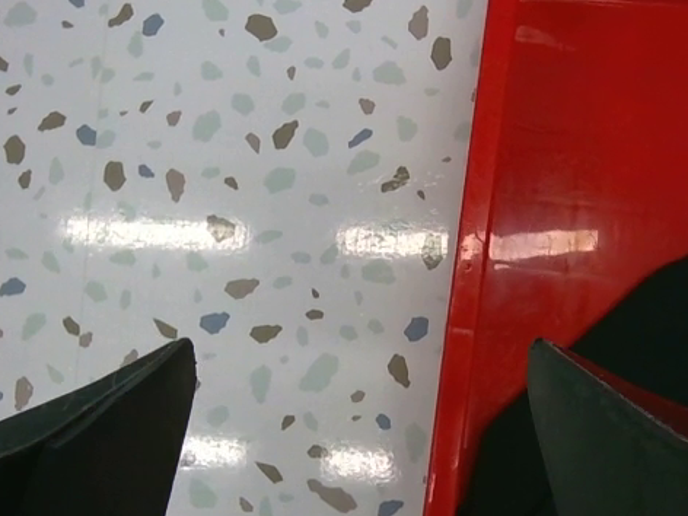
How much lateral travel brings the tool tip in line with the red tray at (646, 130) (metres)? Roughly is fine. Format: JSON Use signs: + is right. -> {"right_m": 0.16}
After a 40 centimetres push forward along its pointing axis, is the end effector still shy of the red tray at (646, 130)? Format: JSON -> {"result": false}
